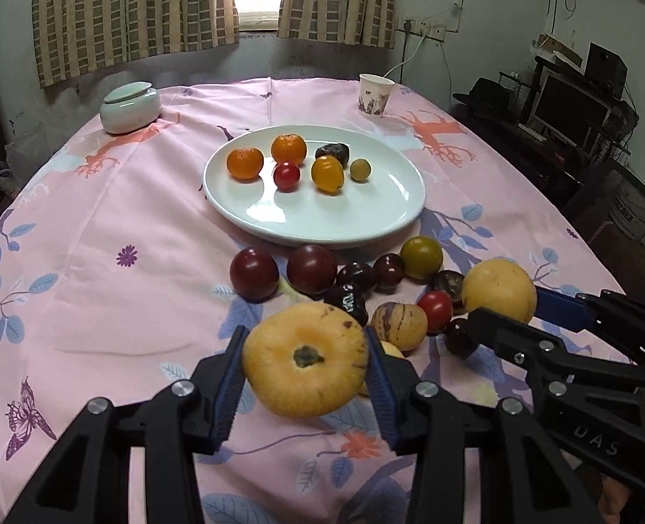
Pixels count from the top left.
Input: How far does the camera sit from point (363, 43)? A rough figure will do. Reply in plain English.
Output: Roughly 91 cm from the viewpoint.
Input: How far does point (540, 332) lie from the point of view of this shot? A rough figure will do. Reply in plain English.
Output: Its depth is about 10 cm.
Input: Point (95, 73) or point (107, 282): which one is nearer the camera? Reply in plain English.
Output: Looks like point (107, 282).
